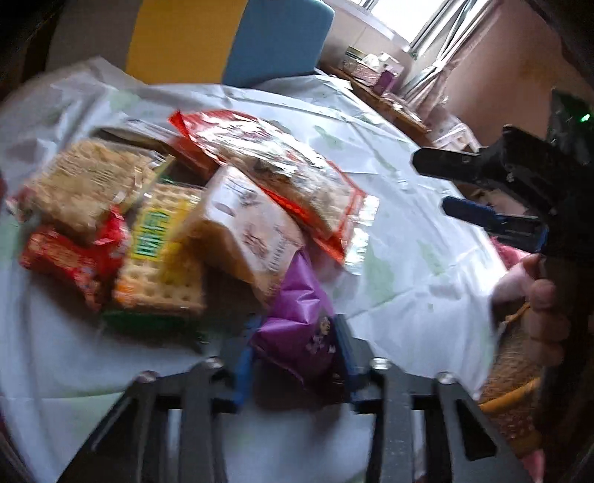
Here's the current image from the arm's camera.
> Which one's further back, the spot at (456, 136) or the spot at (310, 398)?
spot at (456, 136)
> How far from the camera would you say the spot at (180, 99) is? I need it in inches. Number only.
8.3
> Measured from the camera, is the spot at (165, 267) farther than the spot at (447, 212)? Write 1 for yes and 0 for no.
0
> Which is nearer to us in this shot, the spot at (288, 414) or the spot at (274, 179)?
spot at (288, 414)
> Calculate the distance from the spot at (274, 179) to the spot at (447, 212). I need it in inches. Number only.
5.9
